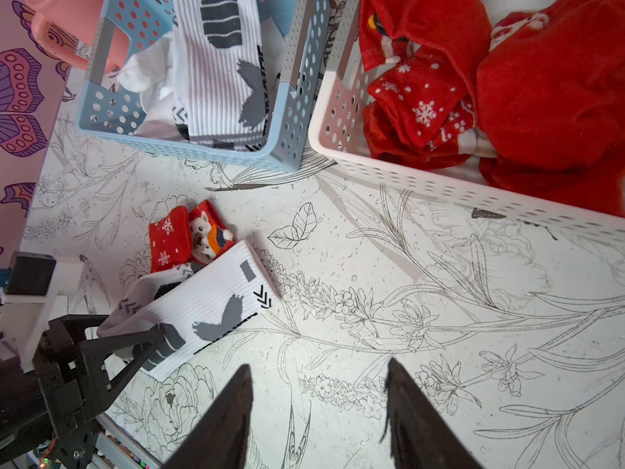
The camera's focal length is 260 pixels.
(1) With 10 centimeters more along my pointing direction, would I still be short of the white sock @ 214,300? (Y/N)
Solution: Y
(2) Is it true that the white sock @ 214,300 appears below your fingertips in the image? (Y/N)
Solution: N
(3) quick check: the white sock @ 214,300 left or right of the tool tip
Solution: left
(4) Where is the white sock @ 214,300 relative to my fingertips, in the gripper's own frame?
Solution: 12.3 centimeters to the left, 11.9 centimeters down, 17.8 centimeters forward
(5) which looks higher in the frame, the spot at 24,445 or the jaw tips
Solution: the jaw tips
